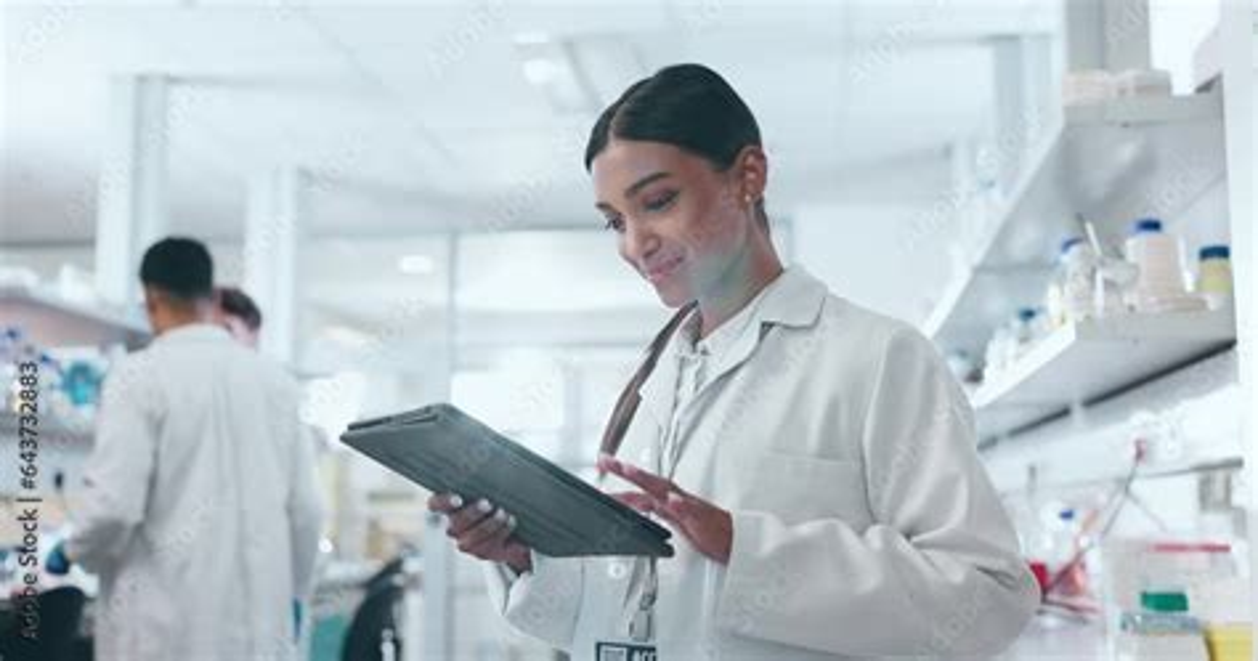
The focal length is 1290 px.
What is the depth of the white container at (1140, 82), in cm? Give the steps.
Opposite edges: (1115, 84), (1172, 82)
True size ≈ 7.8 cm
Size in the image = √((1172 − 1115)² + (84 − 82)²) = 57 px
Depth = focal length × true size / size in the image = 1290 × 7.8 / 57 = 176.5 cm
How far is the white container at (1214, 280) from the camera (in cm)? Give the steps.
Opposite edges: (1214, 244), (1214, 308)
True size ≈ 8.7 cm
Size in the image = 308 − 244 = 64 px
Depth = focal length × true size / size in the image = 1290 × 8.7 / 64 = 175.4 cm
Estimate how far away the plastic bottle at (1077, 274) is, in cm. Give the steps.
Opposite edges: (1077, 237), (1077, 321)
True size ≈ 12.5 cm
Size in the image = 321 − 237 = 84 px
Depth = focal length × true size / size in the image = 1290 × 12.5 / 84 = 192.0 cm
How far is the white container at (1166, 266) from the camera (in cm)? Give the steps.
Opposite edges: (1152, 217), (1170, 311)
True size ≈ 13.2 cm
Size in the image = √((1170 − 1152)² + (311 − 217)²) = 96 px
Depth = focal length × true size / size in the image = 1290 × 13.2 / 96 = 177.4 cm
